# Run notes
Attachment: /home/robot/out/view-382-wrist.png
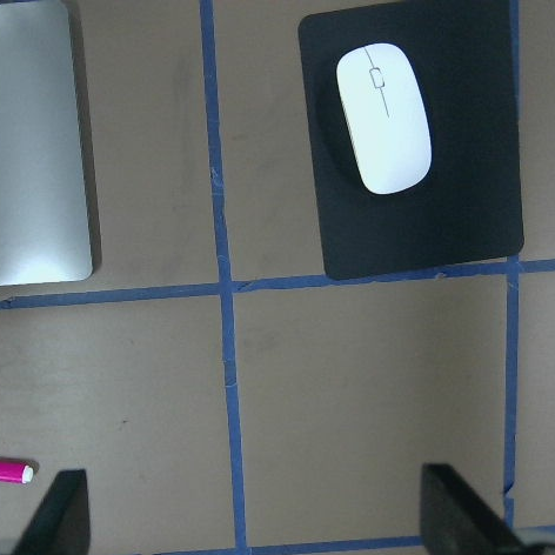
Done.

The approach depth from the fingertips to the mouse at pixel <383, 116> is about 261 mm.
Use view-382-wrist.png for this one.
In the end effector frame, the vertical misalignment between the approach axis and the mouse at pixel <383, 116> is 158 mm up.
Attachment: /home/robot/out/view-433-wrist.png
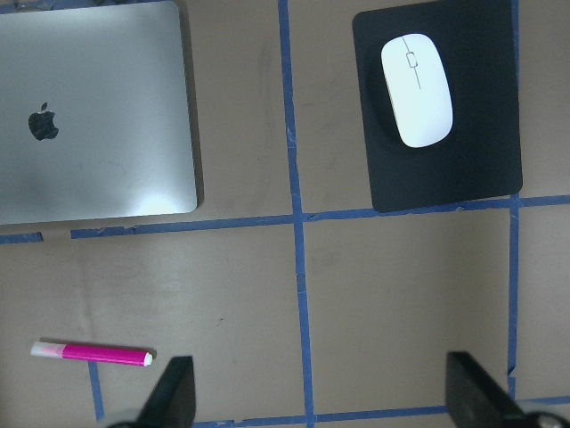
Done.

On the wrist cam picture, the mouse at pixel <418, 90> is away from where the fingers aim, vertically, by 157 mm up.
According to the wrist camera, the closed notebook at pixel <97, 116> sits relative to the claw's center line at 135 mm up.
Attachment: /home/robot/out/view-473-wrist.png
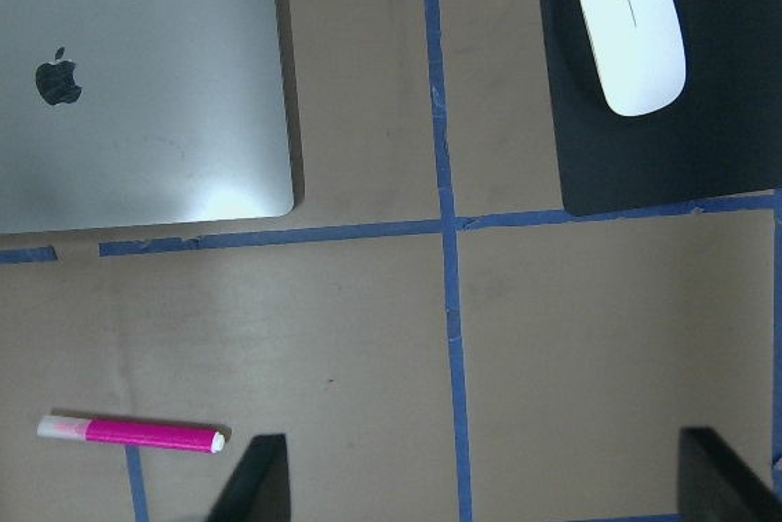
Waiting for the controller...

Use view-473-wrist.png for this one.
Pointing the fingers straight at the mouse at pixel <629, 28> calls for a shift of 115 mm to the right and 154 mm up.
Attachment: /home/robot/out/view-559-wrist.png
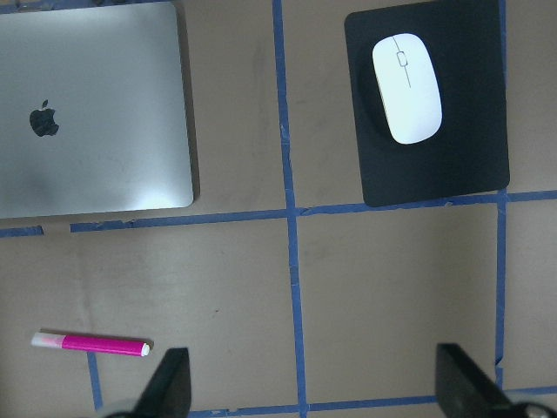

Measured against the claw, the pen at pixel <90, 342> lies left.
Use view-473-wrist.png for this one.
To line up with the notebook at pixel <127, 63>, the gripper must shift left.
